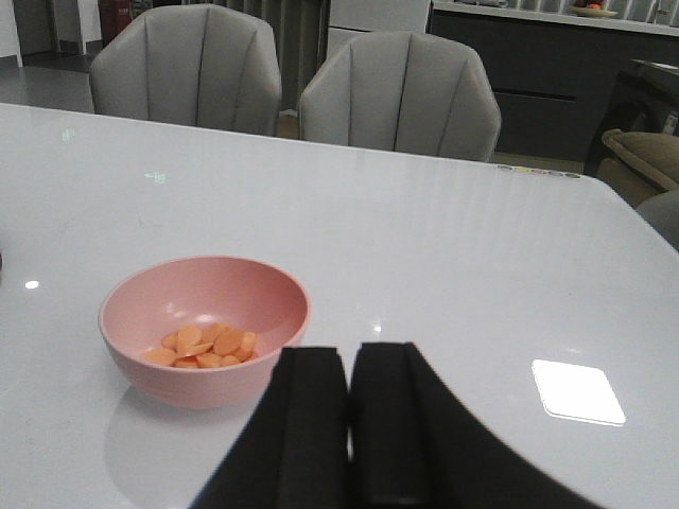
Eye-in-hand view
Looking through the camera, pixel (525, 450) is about 34.2 centimeters away.
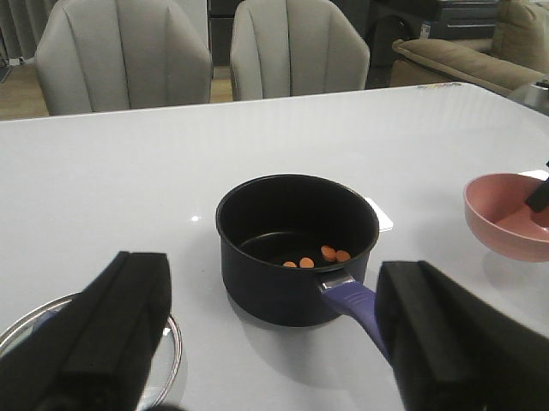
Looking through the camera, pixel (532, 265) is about 52.0 centimeters away.
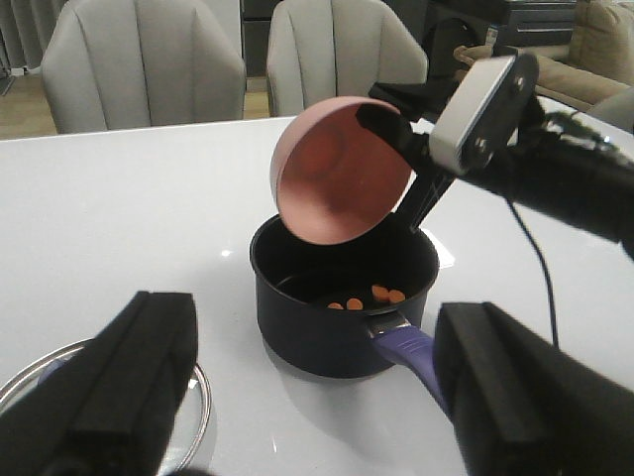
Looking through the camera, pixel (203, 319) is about 48.2 centimeters away.
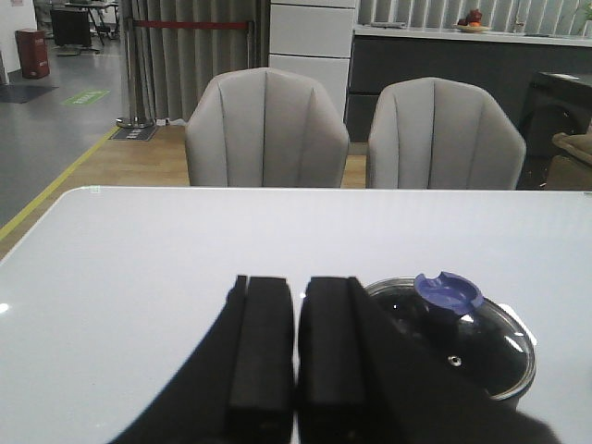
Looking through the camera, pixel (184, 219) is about 81.3 centimeters away.
